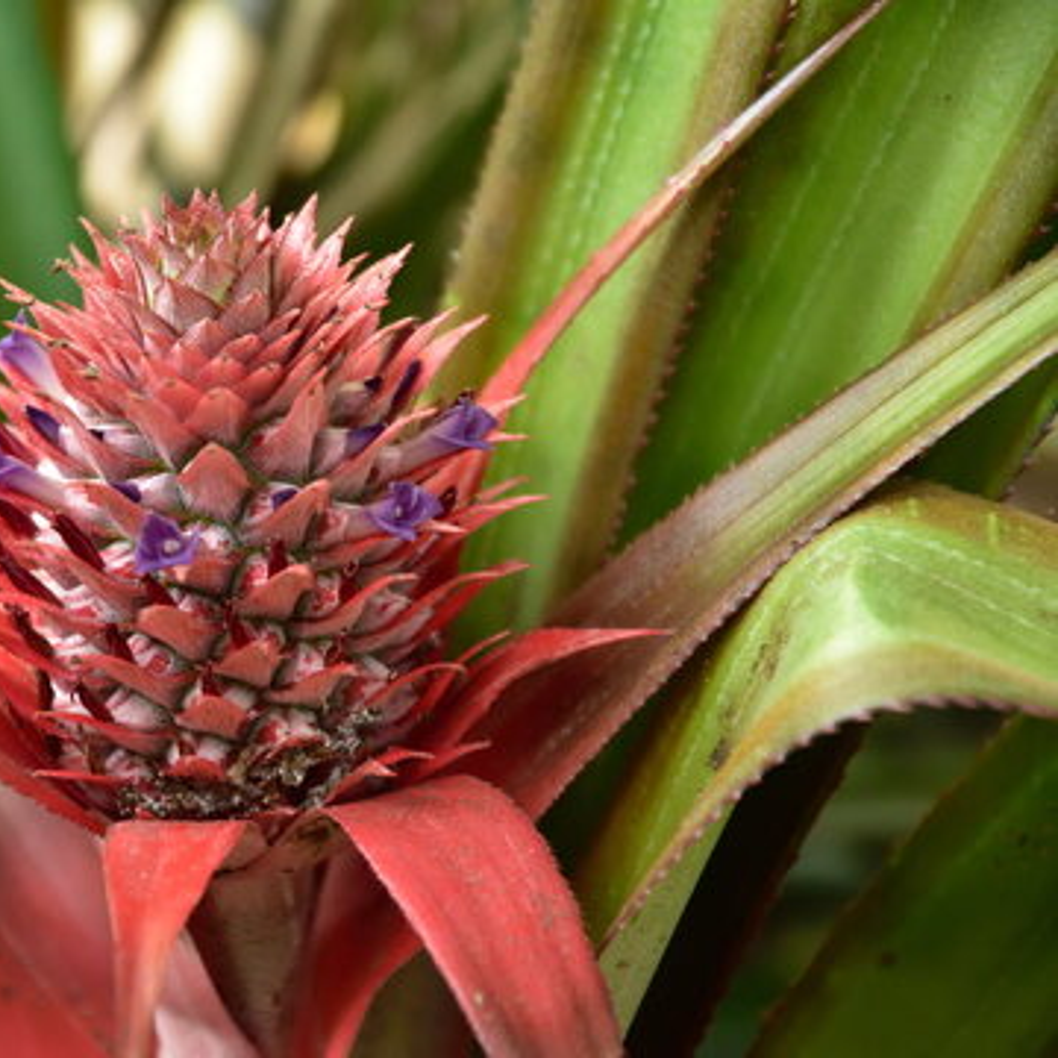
The purple flower at pixel <442, 439> is how far from the camera?
Close to 413 mm.
Guess how far point <756, 559> is from the lens.
410 mm.
Work out how far point <1003, 448> is from the camera's viewpoint.
Approximately 446 mm.
Can you measure point <783, 239> to the purple flower at pixel <442, 439>?
About 94 mm apart.
Estimate the distance that separates point <756, 559> and point <1003, 448>.
About 64 mm apart.
What's the distance to point <783, 239> from the camera position?
I'd say 470 mm.
